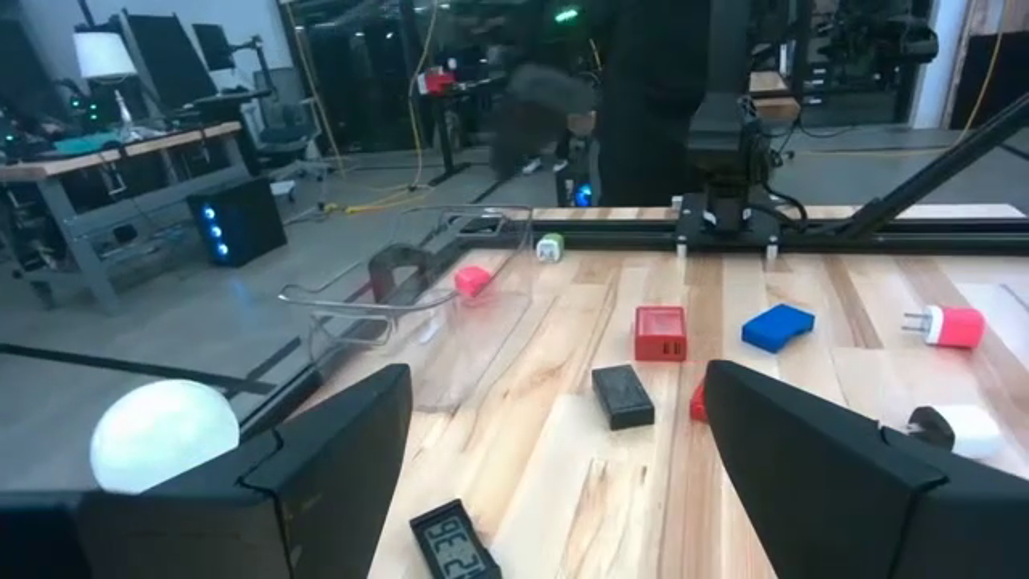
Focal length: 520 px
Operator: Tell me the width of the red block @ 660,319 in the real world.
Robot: It measures about 4.3 cm.
